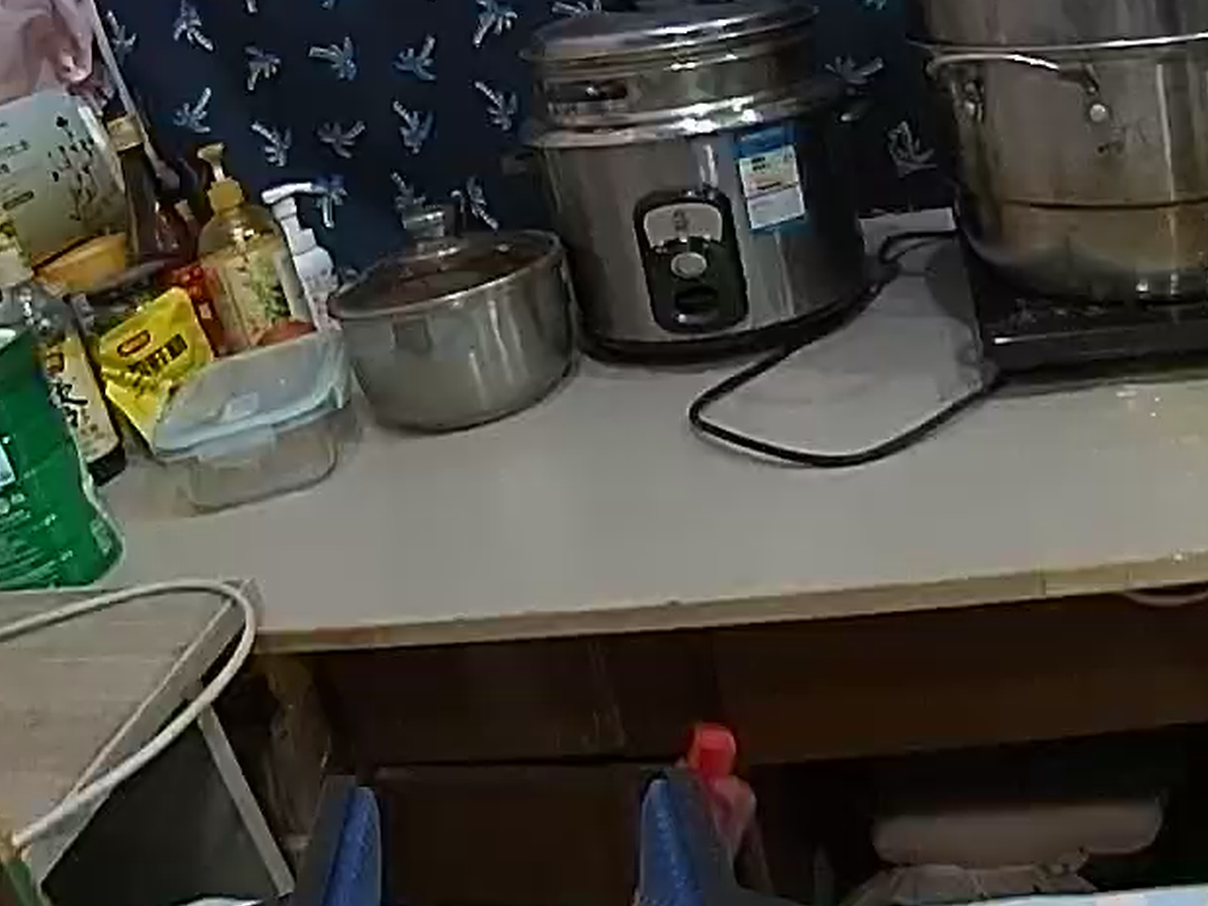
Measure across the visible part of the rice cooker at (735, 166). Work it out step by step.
Real size ~ 22.3 cm
Edge pixels: (549, 188), (844, 154)
Size in the image = sqrt((844 - 549)**2 + (188 - 154)**2) = 297 px
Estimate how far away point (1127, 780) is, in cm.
101.8
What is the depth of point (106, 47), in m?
1.206
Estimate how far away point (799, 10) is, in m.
0.833
